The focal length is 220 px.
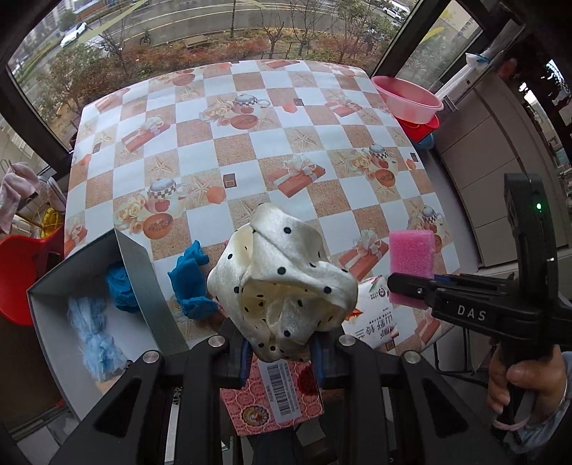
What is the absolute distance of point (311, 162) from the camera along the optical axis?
36.9 cm

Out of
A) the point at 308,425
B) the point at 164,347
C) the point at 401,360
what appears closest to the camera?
the point at 401,360

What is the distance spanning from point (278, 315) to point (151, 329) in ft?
0.575

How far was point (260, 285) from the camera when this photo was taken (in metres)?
0.072

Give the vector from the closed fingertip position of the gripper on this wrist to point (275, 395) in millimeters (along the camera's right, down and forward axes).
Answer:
(-4, 83, 11)

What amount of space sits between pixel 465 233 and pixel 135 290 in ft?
5.700

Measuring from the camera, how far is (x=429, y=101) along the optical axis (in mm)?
781

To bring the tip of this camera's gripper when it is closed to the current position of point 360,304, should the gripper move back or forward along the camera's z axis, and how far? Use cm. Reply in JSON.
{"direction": "forward", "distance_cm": 12.9}

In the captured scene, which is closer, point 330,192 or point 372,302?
point 372,302

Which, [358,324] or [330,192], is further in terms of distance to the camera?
[330,192]

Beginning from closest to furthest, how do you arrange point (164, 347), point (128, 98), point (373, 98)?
point (164, 347), point (128, 98), point (373, 98)

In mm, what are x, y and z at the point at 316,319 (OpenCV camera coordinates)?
(13, 28, 78)

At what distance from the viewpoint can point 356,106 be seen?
43.4 cm

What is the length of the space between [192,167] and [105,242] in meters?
0.190

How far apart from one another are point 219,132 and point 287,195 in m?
0.173

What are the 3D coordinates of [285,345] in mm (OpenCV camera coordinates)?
(2, 40, 81)

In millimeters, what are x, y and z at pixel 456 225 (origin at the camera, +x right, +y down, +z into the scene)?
(1187, -126, 1129)

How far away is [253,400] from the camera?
0.138m

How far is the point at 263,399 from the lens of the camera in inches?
5.48

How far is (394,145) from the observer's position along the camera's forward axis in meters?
0.424

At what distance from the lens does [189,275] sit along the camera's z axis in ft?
0.788

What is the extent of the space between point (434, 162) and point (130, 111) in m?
1.706

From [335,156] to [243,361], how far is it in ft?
1.283

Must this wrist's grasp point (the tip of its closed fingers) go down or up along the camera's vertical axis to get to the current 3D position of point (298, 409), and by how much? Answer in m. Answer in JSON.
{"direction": "down", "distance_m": 0.099}

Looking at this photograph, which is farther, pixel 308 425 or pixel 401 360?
pixel 308 425

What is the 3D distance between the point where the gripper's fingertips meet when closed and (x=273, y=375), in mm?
66

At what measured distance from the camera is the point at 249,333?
0.082m
